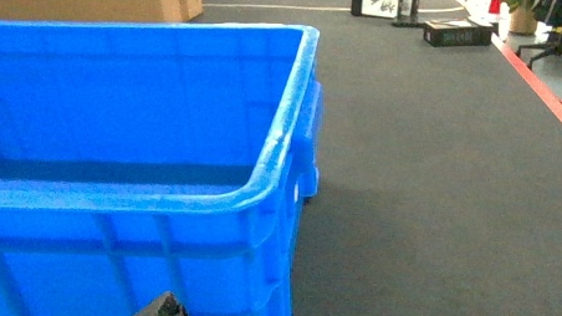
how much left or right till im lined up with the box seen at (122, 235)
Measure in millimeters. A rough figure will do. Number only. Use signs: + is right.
-114
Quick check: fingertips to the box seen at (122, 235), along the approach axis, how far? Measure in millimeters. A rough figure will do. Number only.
115
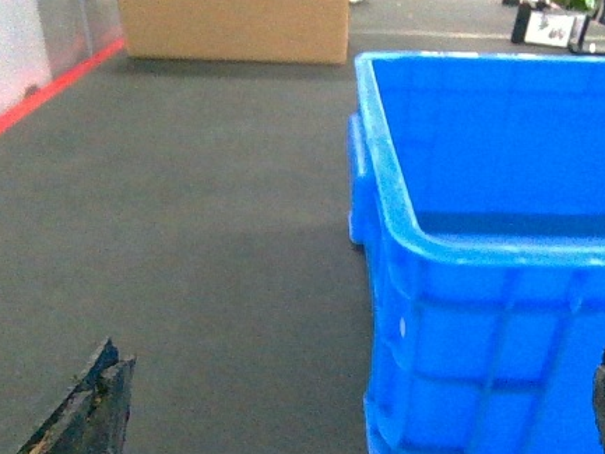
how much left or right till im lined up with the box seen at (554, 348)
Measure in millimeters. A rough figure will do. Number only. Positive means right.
101
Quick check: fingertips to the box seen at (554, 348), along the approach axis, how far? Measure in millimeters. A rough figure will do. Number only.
118
